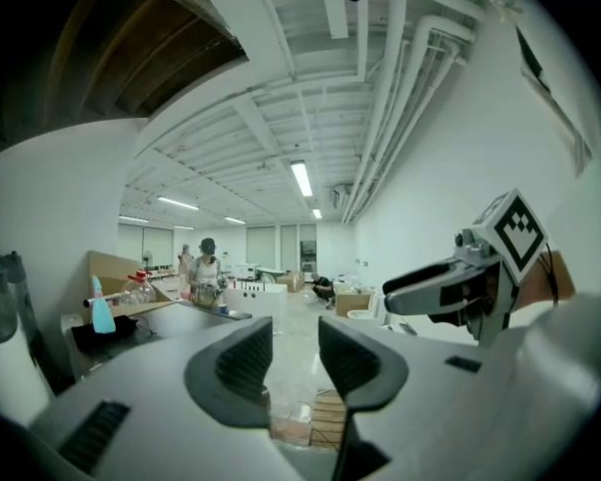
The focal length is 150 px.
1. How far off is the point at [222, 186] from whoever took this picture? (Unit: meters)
Approximately 3.029 meters.
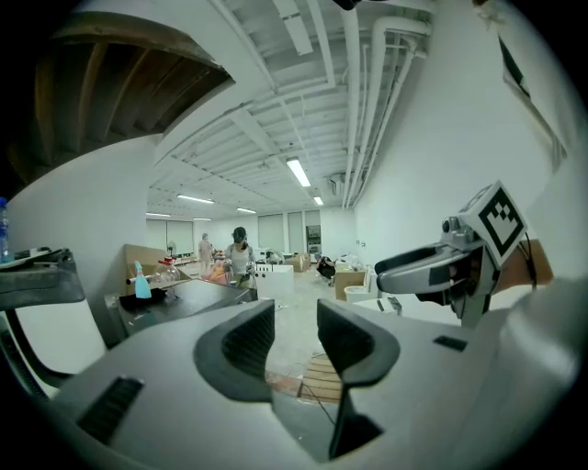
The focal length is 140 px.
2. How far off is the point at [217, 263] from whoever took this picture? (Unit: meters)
Approximately 3.314 meters.
